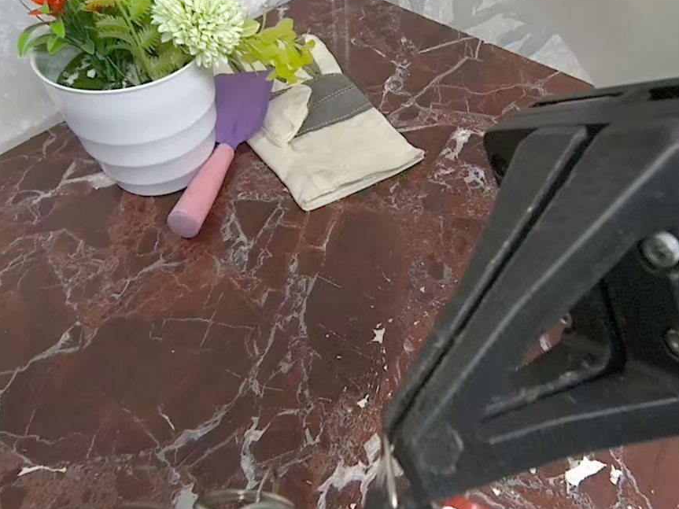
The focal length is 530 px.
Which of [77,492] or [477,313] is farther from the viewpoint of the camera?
[77,492]

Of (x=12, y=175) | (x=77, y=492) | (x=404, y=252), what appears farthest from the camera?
(x=12, y=175)

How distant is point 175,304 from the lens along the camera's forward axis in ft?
1.381

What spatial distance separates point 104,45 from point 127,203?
131mm

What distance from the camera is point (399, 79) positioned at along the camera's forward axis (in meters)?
0.594

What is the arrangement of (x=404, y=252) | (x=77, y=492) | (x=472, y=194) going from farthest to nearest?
(x=472, y=194) > (x=404, y=252) > (x=77, y=492)

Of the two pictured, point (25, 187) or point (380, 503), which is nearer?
point (380, 503)

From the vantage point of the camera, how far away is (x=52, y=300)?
1.409 feet

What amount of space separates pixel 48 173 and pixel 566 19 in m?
0.506

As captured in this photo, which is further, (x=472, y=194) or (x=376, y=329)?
(x=472, y=194)

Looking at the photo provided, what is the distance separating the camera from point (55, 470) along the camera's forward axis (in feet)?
1.153

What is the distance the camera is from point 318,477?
0.337 meters

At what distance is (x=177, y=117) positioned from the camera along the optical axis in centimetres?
42.9

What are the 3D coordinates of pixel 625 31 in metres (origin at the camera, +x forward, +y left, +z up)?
(0.115, -0.068, 0.049)

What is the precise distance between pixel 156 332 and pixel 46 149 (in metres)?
0.245

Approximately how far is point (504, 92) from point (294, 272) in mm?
322

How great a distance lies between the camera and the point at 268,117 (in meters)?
0.531

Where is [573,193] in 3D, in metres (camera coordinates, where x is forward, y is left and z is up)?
(0.104, -0.049, 0.012)

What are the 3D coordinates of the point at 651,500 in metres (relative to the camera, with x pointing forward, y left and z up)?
(0.314, -0.192, -0.141)

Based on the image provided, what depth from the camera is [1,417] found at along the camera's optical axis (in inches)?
14.74

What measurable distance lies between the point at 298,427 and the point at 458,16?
23.20 inches

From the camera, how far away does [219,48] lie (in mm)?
397
